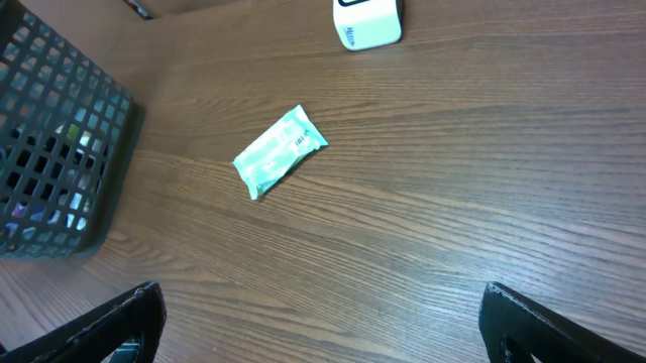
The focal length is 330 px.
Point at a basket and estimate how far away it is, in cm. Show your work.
Location: (71, 114)
Edge pixels: (71, 44), (71, 255)
Span in pixels = 255 - 44 = 211 px
Actual span ≈ 36.9 cm
Depth = focal length × actual span / span in pixels = 330 × 36.9 / 211 = 57.7 cm
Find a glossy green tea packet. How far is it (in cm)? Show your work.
Location: (293, 139)
Edge pixels: (242, 178), (313, 124)
Span in pixels = √((313 - 242)² + (178 - 124)²) = 89 px
Actual span ≈ 12.8 cm
Depth = focal length × actual span / span in pixels = 330 × 12.8 / 89 = 47.5 cm
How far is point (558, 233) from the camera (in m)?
0.295
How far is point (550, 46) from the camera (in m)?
0.365
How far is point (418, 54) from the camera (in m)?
0.443
